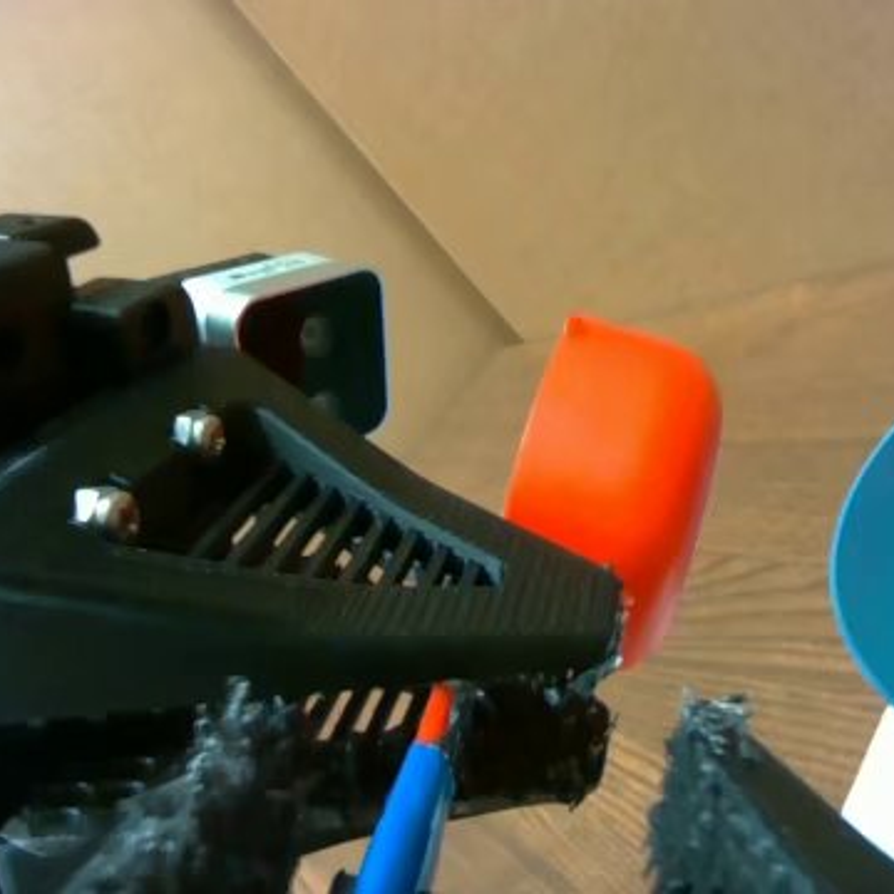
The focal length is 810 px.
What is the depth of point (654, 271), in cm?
72.3
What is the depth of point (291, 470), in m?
0.116
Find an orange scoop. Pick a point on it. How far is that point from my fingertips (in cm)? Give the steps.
Where the fingertips would meet: at (496, 739), depth: about 9.5 cm
Orange scoop: at (612, 475), depth: about 11.3 cm
Forward = object depth - fingertip depth = 11.3 - 9.5 = 1.8 cm
Right of the fingertips: about 1.6 cm
Down from the fingertips: about -3.0 cm
Straight-line distance = sqrt(forward^2 + right^2 + down^2) = sqrt(1.8^2 + 1.6^2 + (-3.0)^2) = 3.8 cm
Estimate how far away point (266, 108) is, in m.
0.826
